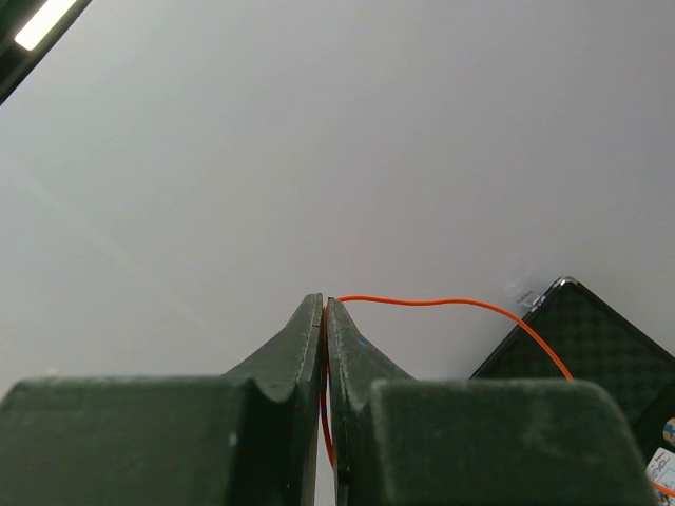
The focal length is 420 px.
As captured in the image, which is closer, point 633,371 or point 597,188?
point 633,371

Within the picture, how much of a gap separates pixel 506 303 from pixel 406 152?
0.263m

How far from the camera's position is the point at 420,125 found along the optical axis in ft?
1.905

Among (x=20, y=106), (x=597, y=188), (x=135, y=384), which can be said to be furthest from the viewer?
(x=597, y=188)

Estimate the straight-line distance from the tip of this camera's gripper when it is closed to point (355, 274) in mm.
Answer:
444

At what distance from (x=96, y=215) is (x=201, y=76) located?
24.0 centimetres

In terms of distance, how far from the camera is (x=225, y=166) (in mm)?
572

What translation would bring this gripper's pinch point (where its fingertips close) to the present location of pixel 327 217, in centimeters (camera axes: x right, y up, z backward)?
(-0.1, 7.3, -43.5)

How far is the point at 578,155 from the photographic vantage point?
59.4cm

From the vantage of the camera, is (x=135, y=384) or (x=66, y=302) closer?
(x=135, y=384)

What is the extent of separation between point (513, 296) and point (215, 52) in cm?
54.3

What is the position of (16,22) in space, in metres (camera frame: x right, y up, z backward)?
(-1.321, 0.989, -1.730)

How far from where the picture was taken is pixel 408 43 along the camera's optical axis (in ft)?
1.869

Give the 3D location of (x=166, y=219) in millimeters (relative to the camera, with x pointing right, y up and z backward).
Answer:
(-227, 52, -574)

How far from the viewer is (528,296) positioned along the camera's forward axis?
1.962 ft

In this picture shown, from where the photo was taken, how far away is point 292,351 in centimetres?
9.2

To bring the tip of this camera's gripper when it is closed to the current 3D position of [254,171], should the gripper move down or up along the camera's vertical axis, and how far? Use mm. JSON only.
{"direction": "up", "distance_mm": 137}

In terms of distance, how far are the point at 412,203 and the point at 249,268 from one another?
0.249m

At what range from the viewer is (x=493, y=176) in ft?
1.941

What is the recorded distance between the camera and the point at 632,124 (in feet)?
1.947

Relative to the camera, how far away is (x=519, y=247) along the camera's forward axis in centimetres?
59.9

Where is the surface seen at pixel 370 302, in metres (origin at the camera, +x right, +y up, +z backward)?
(0.060, -0.065, -0.597)

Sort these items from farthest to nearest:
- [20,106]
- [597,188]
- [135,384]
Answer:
[597,188], [20,106], [135,384]

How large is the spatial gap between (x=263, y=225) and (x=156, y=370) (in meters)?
0.257

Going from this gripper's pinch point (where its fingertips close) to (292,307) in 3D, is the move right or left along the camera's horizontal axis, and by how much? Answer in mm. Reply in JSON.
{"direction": "left", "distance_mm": 51}

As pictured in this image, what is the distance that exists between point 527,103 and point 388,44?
0.707ft
